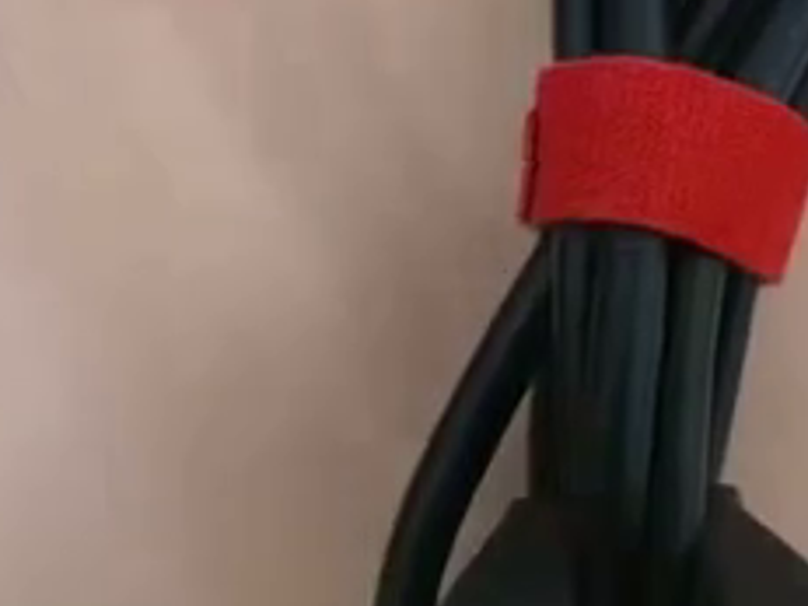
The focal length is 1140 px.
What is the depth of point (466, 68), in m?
0.122
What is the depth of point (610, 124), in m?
0.089
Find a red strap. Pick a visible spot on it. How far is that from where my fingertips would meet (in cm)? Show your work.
Where the fingertips would meet: at (607, 543), depth ~ 10.9 cm
Red strap: at (666, 152), depth ~ 8.8 cm
Ahead = object depth - fingertip depth = 8.8 - 10.9 = -2.1 cm
Right of the fingertips ~ 0.3 cm
Down from the fingertips ~ -3.4 cm
Straight-line distance = sqrt(ahead**2 + right**2 + down**2) = sqrt((-2.1)**2 + 0.3**2 + (-3.4)**2) = 4.0 cm
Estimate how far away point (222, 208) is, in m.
0.121
